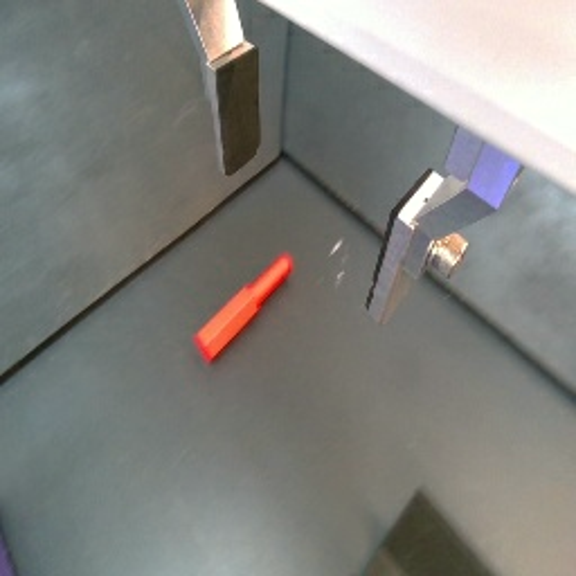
(1) The point at 397,172 — depth?
Solution: 35.0 cm
(2) Depth reading at the point at 219,349?
Solution: 29.1 cm
(3) does the point at 399,264 exceed 25 cm in distance from the camera
Write 1 for yes and 0 for no.
Solution: 0
(4) Camera-to-point at 23,138 range?
Solution: 28.9 cm
(5) If I'm looking through this camera, how far away is the point at 32,82?
Solution: 29.1 cm
(6) how far away is the point at 559,547 from the slim bright-red peg near 241,309
Solution: 25.4 cm
(7) quick check: the point at 61,41 or the point at 559,547 closer to cam?
Solution: the point at 559,547
(8) What depth does the camera see the slim bright-red peg near 241,309 at?
Solution: 29.9 cm
